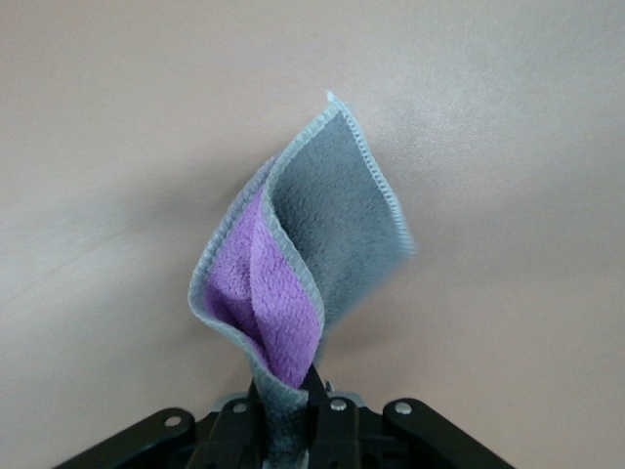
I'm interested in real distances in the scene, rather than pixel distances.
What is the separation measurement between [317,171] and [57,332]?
206 millimetres

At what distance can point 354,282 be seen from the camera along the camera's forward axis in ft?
0.68

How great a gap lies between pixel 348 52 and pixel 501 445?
10.17 inches

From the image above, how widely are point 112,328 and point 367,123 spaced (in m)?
0.20

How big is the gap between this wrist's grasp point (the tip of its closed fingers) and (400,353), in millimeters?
95

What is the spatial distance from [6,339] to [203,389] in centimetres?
13.2

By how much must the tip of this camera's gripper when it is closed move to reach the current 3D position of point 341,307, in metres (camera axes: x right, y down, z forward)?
(0.026, -0.019, 0.052)

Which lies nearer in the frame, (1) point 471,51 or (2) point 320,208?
(2) point 320,208

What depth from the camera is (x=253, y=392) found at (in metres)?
0.13

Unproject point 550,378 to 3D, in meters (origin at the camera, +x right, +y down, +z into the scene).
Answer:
(0.146, 0.088, 0.232)

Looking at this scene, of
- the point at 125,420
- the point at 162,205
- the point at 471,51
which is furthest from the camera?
the point at 125,420

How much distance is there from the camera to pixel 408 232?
0.711ft

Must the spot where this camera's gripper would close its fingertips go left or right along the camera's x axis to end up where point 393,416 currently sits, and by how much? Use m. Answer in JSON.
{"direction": "right", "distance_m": 0.033}

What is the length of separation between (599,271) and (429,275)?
9.8 centimetres

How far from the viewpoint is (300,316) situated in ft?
0.45

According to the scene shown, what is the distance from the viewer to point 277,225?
147 mm

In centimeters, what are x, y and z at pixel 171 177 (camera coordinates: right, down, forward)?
(-8.3, -3.4, 21.8)

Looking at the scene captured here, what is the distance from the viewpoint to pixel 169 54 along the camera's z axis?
20.5cm

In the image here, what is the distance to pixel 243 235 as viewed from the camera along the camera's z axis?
5.77 inches

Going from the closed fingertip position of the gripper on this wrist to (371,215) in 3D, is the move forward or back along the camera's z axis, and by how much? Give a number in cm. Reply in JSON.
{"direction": "forward", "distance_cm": 2.2}

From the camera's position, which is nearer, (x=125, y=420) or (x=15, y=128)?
(x=15, y=128)

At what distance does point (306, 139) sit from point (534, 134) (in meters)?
0.14

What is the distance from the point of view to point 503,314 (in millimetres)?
225

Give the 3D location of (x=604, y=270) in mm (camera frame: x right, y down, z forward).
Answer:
(168, 20, 218)

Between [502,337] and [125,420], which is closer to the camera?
[502,337]

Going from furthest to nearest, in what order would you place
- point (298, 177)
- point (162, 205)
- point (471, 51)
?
point (162, 205)
point (471, 51)
point (298, 177)

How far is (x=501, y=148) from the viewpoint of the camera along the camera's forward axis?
20.7 centimetres
